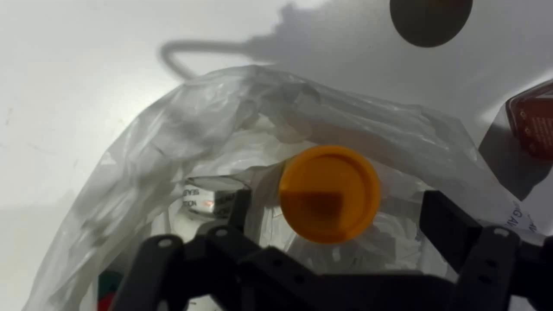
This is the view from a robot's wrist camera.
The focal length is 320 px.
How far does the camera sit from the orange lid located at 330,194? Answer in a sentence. Measured from the camera, the orange lid located at 330,194 is 160 millimeters away.
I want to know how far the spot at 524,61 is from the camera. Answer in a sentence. In camera coordinates, the spot at 524,61 has a depth of 208 millimeters.
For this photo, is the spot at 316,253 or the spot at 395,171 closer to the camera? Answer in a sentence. Measured from the camera, the closer of the spot at 316,253 and the spot at 395,171 is the spot at 395,171.
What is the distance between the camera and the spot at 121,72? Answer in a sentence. The spot at 121,72 is at a depth of 189 millimeters.
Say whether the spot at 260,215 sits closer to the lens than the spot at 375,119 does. no
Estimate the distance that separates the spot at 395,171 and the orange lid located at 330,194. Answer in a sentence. The estimated distance from the orange lid located at 330,194 to the spot at 395,171 is 34 millimeters.
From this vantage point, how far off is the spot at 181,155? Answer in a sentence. From the viewpoint of this photo, the spot at 181,155 is 140 millimeters away.
